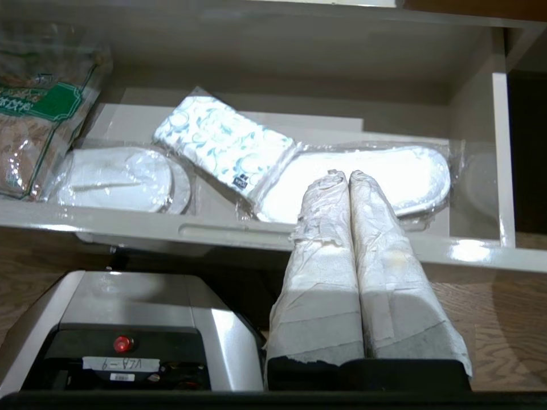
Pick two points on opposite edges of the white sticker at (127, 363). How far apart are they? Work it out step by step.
Actual span ≈ 12.8 cm
Edges: (82, 362), (159, 365)
Apparent span = √((159 - 82)² + (365 - 362)²) = 77 px
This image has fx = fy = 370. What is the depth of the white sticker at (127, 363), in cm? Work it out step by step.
Depth = focal length × actual span / apparent span = 370 × 12.8 / 77 = 61.5 cm
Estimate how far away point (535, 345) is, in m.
0.85
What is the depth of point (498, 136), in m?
0.39
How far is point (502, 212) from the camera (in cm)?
37.5
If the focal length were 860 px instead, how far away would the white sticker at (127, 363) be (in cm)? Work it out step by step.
Depth = focal length × actual span / apparent span = 860 × 12.8 / 77 = 143.0 cm
